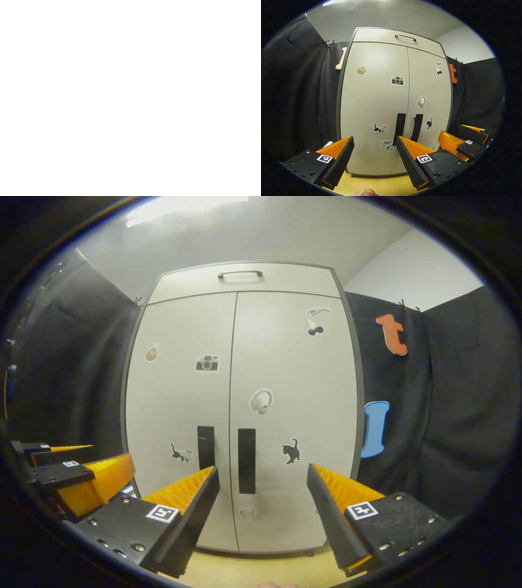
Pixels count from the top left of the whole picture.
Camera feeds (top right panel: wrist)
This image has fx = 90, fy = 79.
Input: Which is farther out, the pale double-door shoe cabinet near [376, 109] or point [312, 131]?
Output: point [312, 131]
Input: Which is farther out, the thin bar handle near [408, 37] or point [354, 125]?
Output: thin bar handle near [408, 37]
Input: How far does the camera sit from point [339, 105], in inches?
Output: 10.6
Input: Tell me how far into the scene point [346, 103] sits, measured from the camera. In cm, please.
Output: 28.0
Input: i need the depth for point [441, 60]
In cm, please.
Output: 38.4
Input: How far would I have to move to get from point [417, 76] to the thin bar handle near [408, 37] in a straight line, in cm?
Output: 24.0
